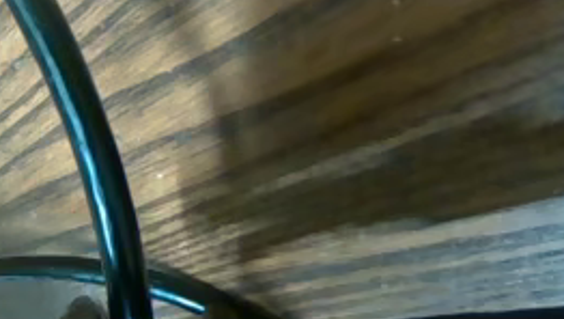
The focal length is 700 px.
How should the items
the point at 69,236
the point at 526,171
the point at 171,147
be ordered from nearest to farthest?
the point at 526,171, the point at 171,147, the point at 69,236

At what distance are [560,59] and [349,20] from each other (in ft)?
0.07

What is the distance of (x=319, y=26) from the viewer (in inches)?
3.29

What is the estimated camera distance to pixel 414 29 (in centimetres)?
7.9

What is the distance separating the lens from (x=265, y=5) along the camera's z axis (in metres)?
0.09

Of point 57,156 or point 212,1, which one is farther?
point 57,156

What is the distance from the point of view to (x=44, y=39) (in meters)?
0.08

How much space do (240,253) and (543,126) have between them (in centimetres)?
5.6

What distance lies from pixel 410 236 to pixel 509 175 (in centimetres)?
1.8

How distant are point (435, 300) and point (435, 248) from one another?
11 mm

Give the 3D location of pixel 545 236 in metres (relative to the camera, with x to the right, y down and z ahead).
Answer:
(0.031, 0.009, 0.092)

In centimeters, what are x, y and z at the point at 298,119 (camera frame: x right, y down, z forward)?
(0.2, -0.5, 9.5)

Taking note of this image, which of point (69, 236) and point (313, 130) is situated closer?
point (313, 130)

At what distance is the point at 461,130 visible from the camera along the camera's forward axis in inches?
3.38

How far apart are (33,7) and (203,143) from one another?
34mm

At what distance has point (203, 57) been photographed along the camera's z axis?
0.307 ft

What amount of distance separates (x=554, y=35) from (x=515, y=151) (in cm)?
1.6

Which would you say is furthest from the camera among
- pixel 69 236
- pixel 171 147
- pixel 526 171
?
pixel 69 236

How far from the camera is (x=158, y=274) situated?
0.439 ft

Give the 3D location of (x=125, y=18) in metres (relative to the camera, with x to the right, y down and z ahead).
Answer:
(-0.022, -0.020, 0.095)

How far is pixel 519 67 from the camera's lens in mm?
78

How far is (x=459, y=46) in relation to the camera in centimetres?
7.9
